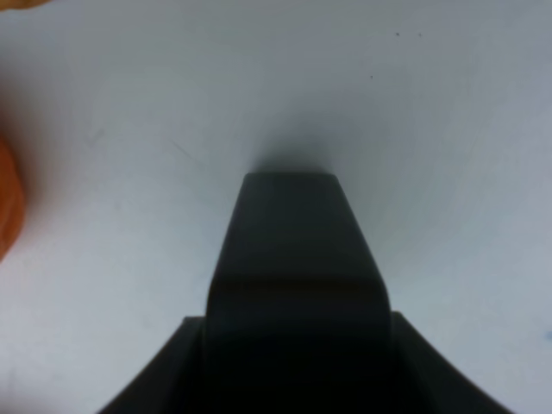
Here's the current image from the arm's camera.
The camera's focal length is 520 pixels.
Please tell me the depth of pixel (287, 94) as seen from the camera.
A) 3.8 cm
B) 6.5 cm
C) 18.8 cm
D) 11.0 cm

C) 18.8 cm

What's the depth to pixel (245, 304)?
A) 29.3 cm
B) 9.4 cm
C) 5.4 cm
D) 16.6 cm

B) 9.4 cm

Give me the depth of pixel (124, 40).
A) 11.3 cm
B) 48.4 cm
C) 29.8 cm
D) 18.4 cm

D) 18.4 cm

What is the Euclidean distance between pixel (16, 367) and pixel (539, 347)?
A) 21.4 cm
B) 6.9 cm
C) 14.6 cm
D) 10.0 cm

A) 21.4 cm

